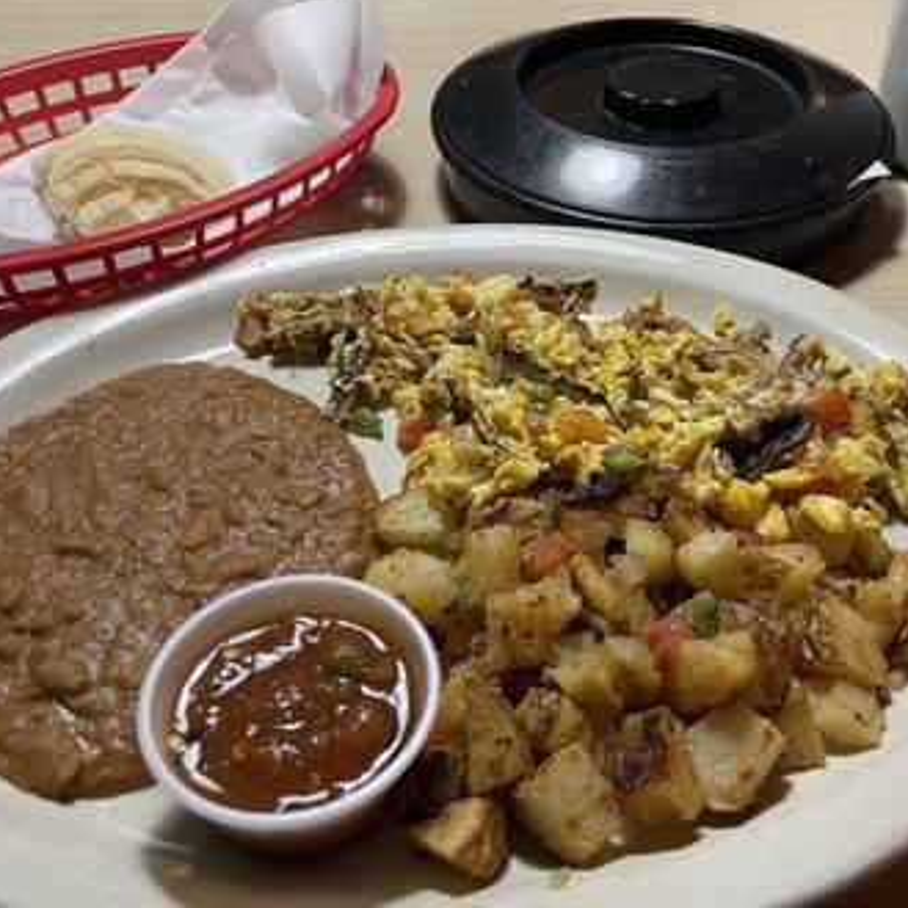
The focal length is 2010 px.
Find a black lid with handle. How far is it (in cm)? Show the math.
Location: (658, 131)
Edge pixels: (431, 120), (890, 136)
Size in the image = √((890 - 431)² + (136 - 120)²) = 459 px
True size ≈ 16.3 cm
Distance = focal length × true size / size in the image = 2010 × 16.3 / 459 = 71.4 cm
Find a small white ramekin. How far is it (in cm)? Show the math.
Location: (249, 619)
Edge pixels: (169, 790), (412, 614)
Size in the image = √((412 - 169)² + (790 - 614)²) = 300 px
True size ≈ 7.7 cm
Distance = focal length × true size / size in the image = 2010 × 7.7 / 300 = 51.6 cm
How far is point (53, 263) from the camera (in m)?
0.64
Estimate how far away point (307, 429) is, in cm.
62.0
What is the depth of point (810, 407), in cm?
61.3
